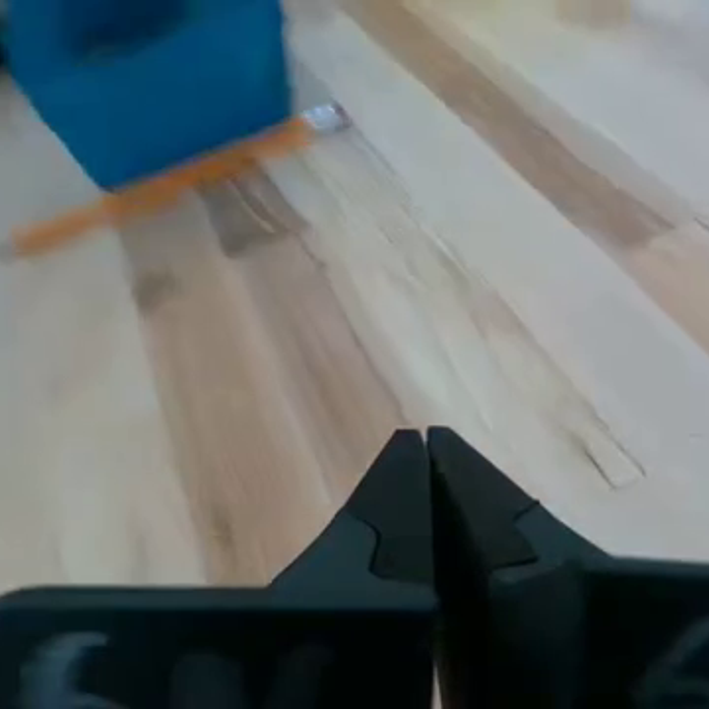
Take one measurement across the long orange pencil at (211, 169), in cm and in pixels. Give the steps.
Physical span ≈ 18.5 cm
Edge pixels: (5, 255), (343, 115)
Apparent span = √((343 - 5)² + (255 - 115)²) = 366 px
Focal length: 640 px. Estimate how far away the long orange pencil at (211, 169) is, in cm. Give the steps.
Depth = focal length × physical span / apparent span = 640 × 18.5 / 366 = 32.3 cm
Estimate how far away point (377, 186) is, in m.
0.294
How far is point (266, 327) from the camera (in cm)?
25.2
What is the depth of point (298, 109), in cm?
34.8
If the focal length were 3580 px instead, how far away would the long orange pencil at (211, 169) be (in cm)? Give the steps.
Depth = focal length × physical span / apparent span = 3580 × 18.5 / 366 = 181.0 cm
